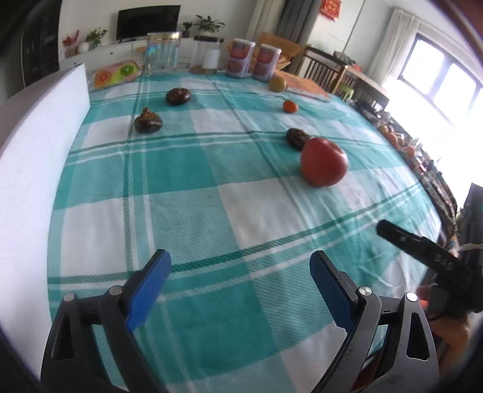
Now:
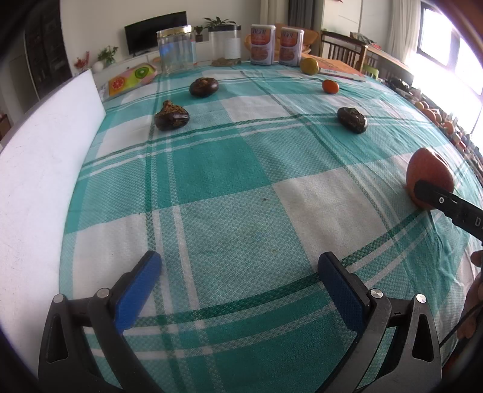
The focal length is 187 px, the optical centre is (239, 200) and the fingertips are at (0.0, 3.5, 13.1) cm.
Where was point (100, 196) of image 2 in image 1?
[85, 181]
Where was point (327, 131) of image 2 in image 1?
[272, 148]
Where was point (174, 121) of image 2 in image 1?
[149, 126]
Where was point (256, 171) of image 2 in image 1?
[206, 175]
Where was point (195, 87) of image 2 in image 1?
[170, 95]
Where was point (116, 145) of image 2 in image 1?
[100, 139]
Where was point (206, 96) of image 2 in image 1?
[179, 105]
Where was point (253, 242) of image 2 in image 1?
[198, 224]
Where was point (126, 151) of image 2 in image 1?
[108, 146]
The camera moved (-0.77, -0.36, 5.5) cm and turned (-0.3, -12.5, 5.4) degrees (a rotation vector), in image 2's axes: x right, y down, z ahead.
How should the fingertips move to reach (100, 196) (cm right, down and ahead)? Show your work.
In image 1: (85, 181)
Lens distortion: too large to triangulate
Estimated depth ≈ 14.1 cm
Right of the camera ≈ -13.2 cm
Down from the camera ≈ -0.4 cm
From the fingertips = (right, down, depth) - fingertips = (-13.2, -0.4, 14.1) - (0.0, 3.5, 13.1) = (-13.2, -3.9, 1.0) cm
Between the fingers? no
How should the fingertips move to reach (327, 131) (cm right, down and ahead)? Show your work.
In image 1: (272, 148)
Lens distortion: too large to triangulate
Estimated depth ≈ 19.9 cm
Right of the camera ≈ 10.8 cm
Down from the camera ≈ -8.4 cm
From the fingertips = (right, down, depth) - fingertips = (10.8, -8.4, 19.9) - (0.0, 3.5, 13.1) = (10.8, -11.9, 6.8) cm
Between the fingers? no
